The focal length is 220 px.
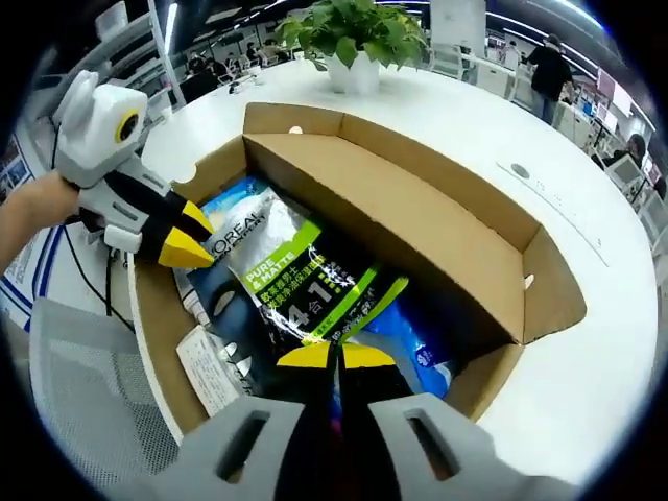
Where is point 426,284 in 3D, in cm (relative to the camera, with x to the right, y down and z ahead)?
(4.8, 2.0, 10.8)

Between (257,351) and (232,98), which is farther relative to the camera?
(232,98)

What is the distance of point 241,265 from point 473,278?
6.24 inches

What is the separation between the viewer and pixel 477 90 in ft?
1.771

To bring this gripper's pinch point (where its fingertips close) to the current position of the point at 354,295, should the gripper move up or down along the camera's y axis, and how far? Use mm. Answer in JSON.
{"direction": "up", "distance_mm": 25}

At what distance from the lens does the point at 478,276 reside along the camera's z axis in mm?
101

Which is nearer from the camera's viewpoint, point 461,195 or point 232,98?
point 461,195

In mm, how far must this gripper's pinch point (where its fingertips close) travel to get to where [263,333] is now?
57

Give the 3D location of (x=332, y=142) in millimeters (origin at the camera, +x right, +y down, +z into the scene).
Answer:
(-3, -131, 256)

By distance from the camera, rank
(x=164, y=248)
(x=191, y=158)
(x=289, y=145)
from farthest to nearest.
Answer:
(x=191, y=158) > (x=289, y=145) > (x=164, y=248)

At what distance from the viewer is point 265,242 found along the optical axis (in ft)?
0.550

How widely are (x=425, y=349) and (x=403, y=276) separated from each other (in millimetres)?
49

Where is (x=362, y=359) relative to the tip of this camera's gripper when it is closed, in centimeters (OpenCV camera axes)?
(0.1, -0.6, -4.1)

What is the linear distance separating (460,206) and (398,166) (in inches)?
3.57

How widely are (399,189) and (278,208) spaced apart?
0.105m

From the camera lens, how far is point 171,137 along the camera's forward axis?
1.876ft

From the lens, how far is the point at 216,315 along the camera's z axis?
5.60 inches

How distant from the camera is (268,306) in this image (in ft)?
0.453

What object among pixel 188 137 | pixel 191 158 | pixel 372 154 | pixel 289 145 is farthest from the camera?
pixel 188 137

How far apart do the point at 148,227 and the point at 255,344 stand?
0.116 metres

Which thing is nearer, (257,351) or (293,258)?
(257,351)

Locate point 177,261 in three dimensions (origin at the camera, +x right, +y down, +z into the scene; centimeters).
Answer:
(-11.7, 1.1, 13.4)

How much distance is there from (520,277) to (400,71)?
0.937 metres

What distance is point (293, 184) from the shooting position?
0.568 ft

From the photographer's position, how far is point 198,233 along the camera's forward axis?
0.179 m

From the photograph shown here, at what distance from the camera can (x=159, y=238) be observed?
12.0 centimetres

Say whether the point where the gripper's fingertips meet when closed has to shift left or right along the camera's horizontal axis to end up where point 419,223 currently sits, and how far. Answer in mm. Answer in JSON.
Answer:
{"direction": "right", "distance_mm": 41}
